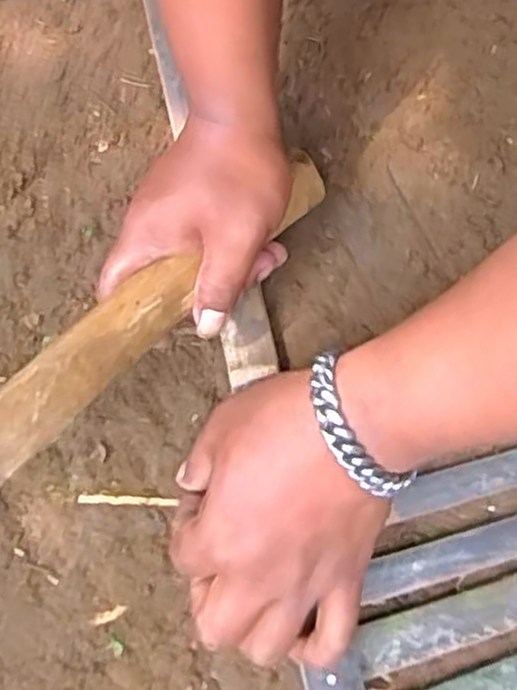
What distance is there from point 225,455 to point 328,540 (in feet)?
0.193

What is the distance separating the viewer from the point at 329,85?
0.470 meters

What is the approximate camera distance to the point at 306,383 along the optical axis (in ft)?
1.134

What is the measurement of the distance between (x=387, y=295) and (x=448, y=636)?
18.1 centimetres

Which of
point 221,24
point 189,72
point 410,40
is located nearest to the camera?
point 221,24

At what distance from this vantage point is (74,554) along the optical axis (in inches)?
17.44

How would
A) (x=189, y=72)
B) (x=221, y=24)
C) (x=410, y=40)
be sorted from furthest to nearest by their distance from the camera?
(x=410, y=40) → (x=189, y=72) → (x=221, y=24)

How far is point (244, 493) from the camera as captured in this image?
0.344 meters

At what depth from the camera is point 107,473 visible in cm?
44.9

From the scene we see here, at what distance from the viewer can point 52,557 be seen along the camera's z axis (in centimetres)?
44.2

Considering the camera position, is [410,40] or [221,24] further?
[410,40]

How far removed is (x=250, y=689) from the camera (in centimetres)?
43.6

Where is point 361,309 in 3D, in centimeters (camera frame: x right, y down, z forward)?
(6.5, -2.5, 45.1)

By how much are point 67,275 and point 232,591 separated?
20.9cm

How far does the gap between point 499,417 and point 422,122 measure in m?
0.251

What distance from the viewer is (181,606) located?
44.1 cm

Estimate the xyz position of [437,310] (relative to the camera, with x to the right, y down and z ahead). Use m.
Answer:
(0.074, -0.016, 0.301)

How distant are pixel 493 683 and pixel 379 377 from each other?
19.7cm

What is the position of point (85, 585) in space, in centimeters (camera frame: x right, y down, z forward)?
(-9.0, 12.1, 44.2)

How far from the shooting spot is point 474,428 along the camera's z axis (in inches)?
11.85

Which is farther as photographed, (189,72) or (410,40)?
(410,40)

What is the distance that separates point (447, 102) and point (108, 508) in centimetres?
32.7
